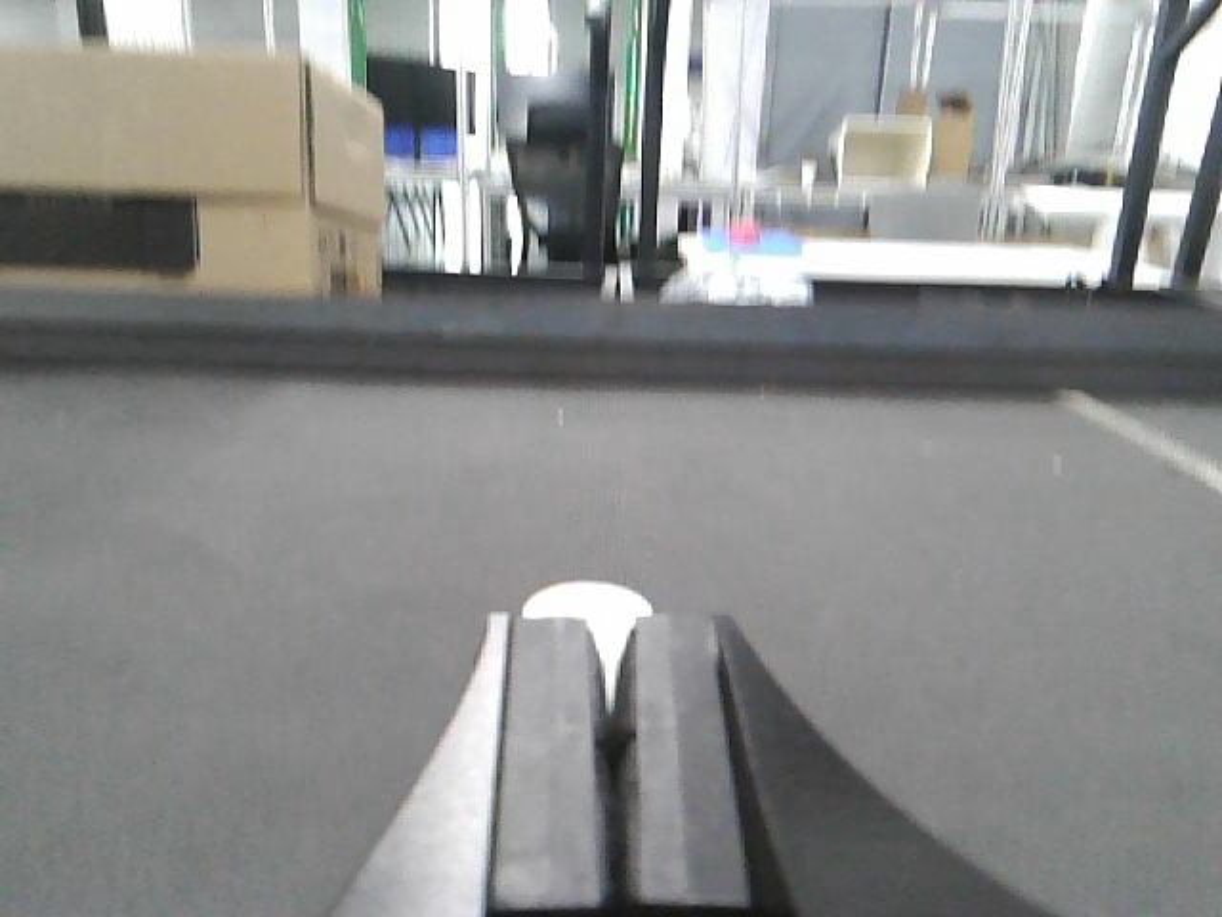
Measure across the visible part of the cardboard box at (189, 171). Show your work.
True size ~ 21.8 cm
Edge pixels: (186, 288), (194, 55)
Size in pixels = sqrt((194 - 186)**2 + (288 - 55)**2) = 233 px
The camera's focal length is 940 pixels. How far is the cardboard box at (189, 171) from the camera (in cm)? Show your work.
Distance = focal length * true size / size in pixels = 940 * 21.8 / 233 = 87.9 cm
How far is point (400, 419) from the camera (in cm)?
80.7
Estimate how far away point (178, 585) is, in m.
0.517
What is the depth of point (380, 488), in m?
0.658
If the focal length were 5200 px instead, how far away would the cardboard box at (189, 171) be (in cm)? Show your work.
Distance = focal length * true size / size in pixels = 5200 * 21.8 / 233 = 486.5 cm
